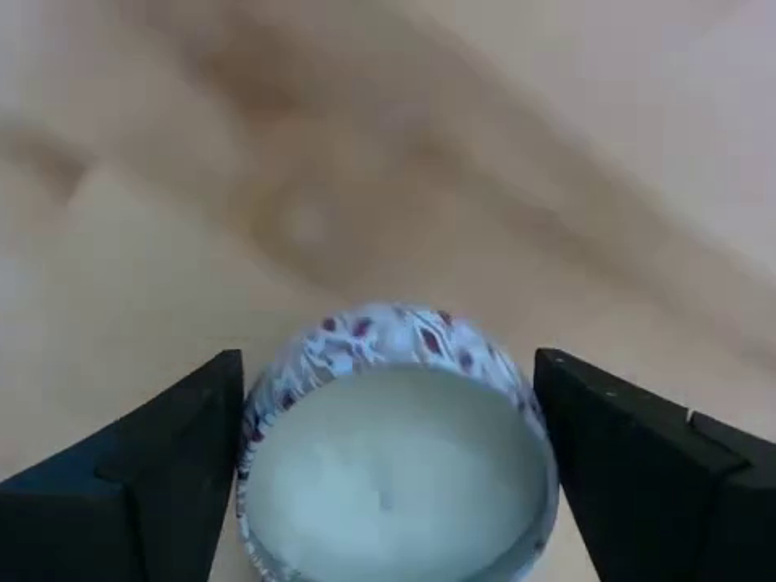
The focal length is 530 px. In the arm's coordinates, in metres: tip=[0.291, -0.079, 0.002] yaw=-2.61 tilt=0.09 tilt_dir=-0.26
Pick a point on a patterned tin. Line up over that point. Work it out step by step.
Patterned tin: at (392, 445)
Going straight down, the gripper lands at: (400, 381)
Offset right in the image ≈ -0.002 m
Offset up in the image ≈ -0.006 m
Image right, in the arm's axes = (cos(yaw), sin(yaw)) = (cos(-2.61), sin(-2.61)) = (-0.862, -0.507)
Image up, in the arm's axes = (-sin(yaw), cos(yaw)) = (0.507, -0.862)
Move = offset right × image right + offset up × image up = -0.002 × (-0.862, -0.507) + (-0.006) × (0.507, -0.862) = (-0.001, 0.006) m
New position = tip + move = (0.291, -0.079) + (-0.001, 0.006) = (0.290, -0.073) m
Length of the move = √((-0.001)² + 0.006²) = 0.006 m
Lined up before moving (within 0.02 m)? 0.006 < 0.02, so yes
